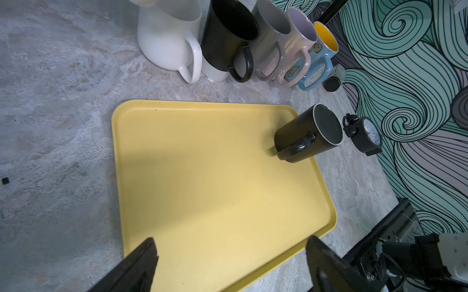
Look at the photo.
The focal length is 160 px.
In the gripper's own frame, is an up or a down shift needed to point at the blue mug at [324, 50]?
up
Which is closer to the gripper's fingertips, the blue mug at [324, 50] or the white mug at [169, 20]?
the white mug
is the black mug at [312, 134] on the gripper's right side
yes
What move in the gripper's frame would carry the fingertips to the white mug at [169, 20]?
left: 7.9 cm, up: 13.5 cm, forward: 21.2 cm
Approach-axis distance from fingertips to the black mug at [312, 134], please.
approximately 19.6 cm
